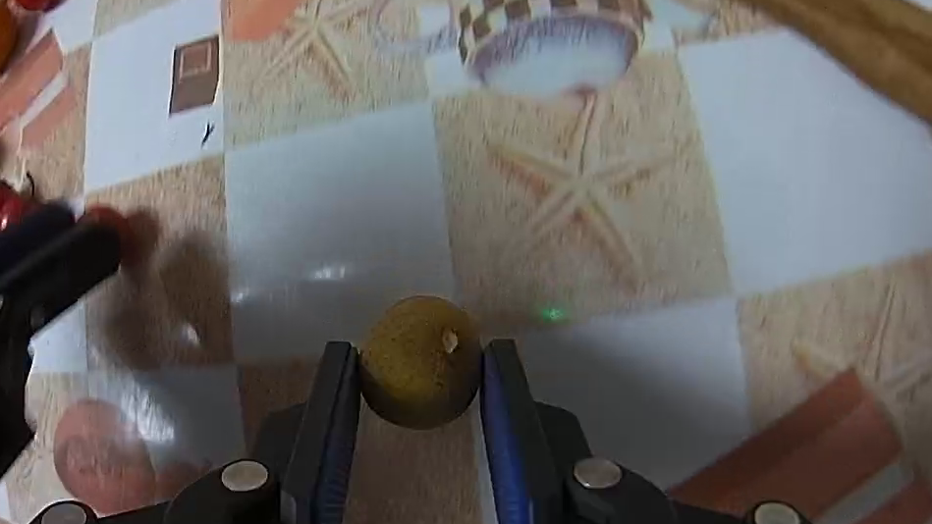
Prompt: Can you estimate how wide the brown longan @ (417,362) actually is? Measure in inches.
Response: 0.9 in

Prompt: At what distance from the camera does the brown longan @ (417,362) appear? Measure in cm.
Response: 11.0 cm

